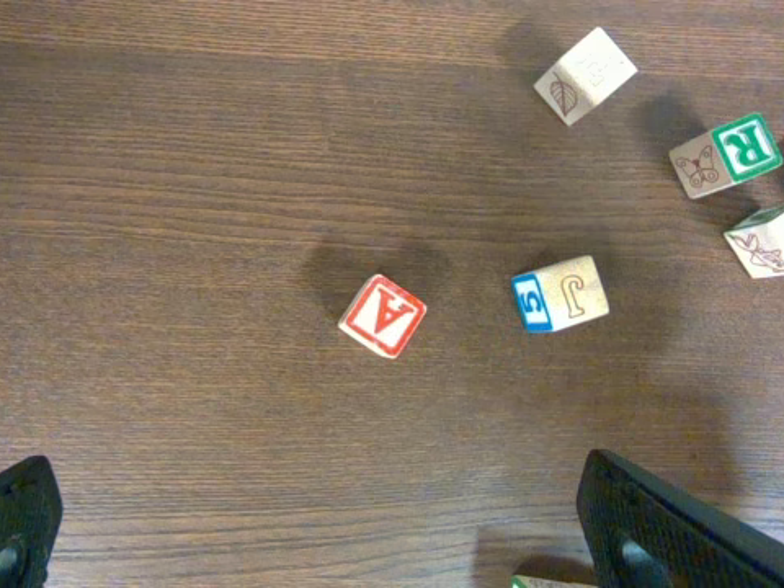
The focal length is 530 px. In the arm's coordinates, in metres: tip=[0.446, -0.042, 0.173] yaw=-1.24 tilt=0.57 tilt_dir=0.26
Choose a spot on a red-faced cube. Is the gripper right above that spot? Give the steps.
Red-faced cube: at (381, 319)
Spot straight below the gripper: (302, 400)
Offset right in the picture ≈ 0.036 m
Offset up in the picture ≈ 0.040 m
Picture right, in the arm's axes = (cos(yaw), sin(yaw)) = (cos(-1.24), sin(-1.24)) = (0.325, -0.946)
Picture up, in the arm's axes = (-sin(yaw), cos(yaw)) = (0.946, 0.325)
Move = offset right × picture right + offset up × picture up = 0.036 × (0.325, -0.946) + 0.040 × (0.946, 0.325) = (0.050, -0.021) m
Target = tip + move = (0.446, -0.042) + (0.050, -0.021) = (0.496, -0.063) m
Distance to move = √(0.050² + (-0.021)²) = 0.054 m
Lined up (within 0.02 m)? 0.054 ≥ 0.02, so no
